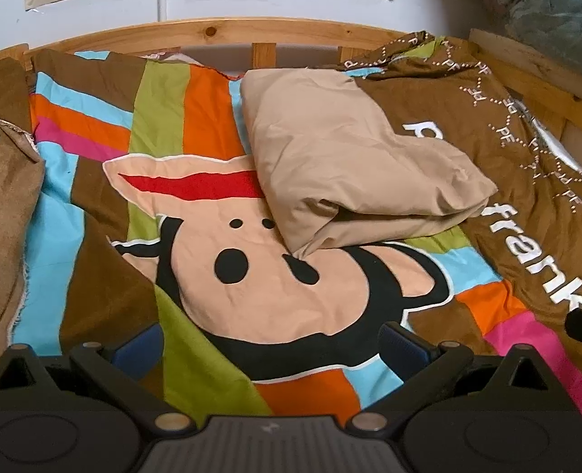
Q: Find the depth of pixel (x=48, y=270).
A: About 22.5 centimeters
Q: If you stretched a string from pixel (x=176, y=366) straight to pixel (x=278, y=164), how long would it be?
A: About 23.7 centimeters
Q: What's the depth to pixel (x=278, y=164)?
A: About 35.8 centimeters
